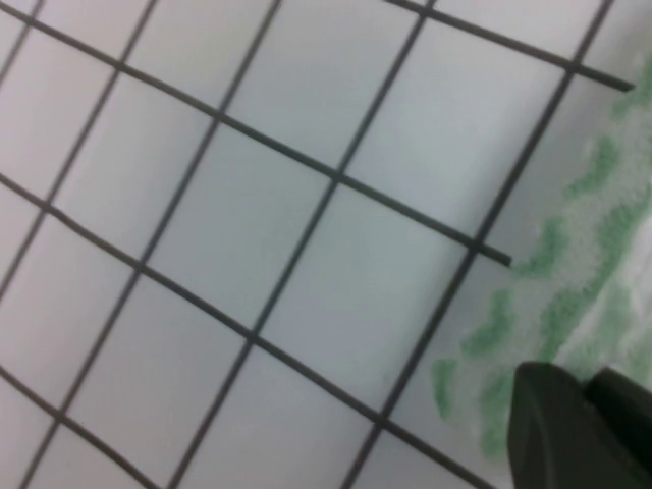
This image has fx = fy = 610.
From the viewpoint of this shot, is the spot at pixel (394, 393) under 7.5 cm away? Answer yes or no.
no
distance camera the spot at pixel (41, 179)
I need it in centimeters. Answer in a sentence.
The z-distance from the camera to the spot at pixel (41, 179) is 25 cm.
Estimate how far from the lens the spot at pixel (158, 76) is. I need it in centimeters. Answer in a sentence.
The distance between the lens and the spot at pixel (158, 76) is 24 cm.
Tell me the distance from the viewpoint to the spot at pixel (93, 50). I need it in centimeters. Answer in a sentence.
The depth of the spot at pixel (93, 50) is 25 cm.
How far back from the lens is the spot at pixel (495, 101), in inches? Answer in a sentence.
From the lens, the spot at pixel (495, 101) is about 7 in away.
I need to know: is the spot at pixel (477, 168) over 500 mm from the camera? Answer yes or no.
no
